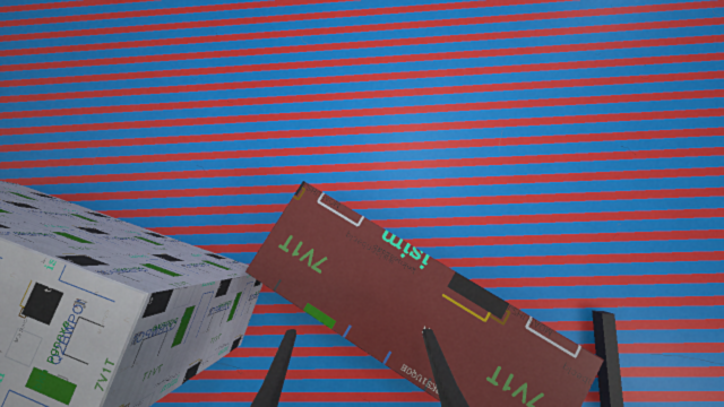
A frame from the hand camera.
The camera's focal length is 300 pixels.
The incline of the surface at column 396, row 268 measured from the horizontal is 0°.
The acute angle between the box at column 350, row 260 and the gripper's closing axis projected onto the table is 31°.
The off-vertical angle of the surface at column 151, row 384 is 0°.
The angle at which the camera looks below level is 80°.
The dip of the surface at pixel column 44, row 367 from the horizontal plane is 0°.
